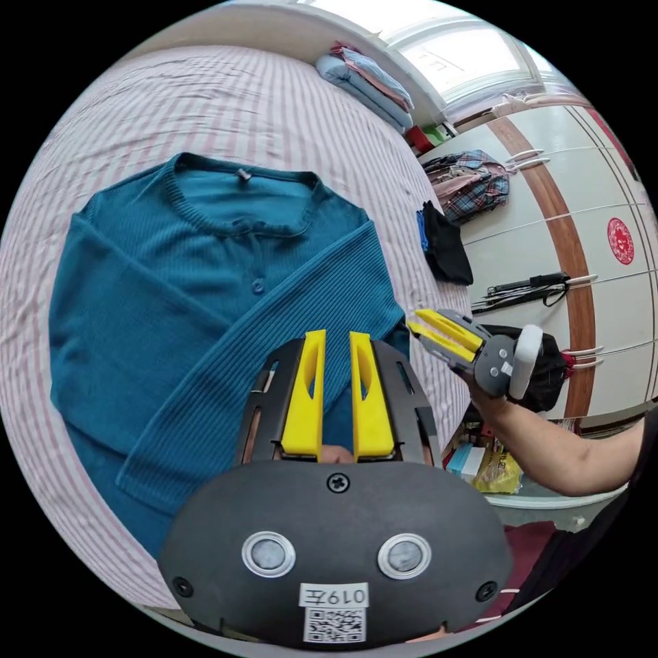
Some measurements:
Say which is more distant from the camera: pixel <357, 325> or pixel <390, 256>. It's pixel <390, 256>.
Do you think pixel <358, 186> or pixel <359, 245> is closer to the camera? Pixel <359, 245>, by the look of it.
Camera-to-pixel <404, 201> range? 0.523 meters or so.
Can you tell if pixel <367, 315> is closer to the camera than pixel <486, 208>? yep
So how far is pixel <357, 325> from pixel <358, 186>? The distance is about 0.349 meters.
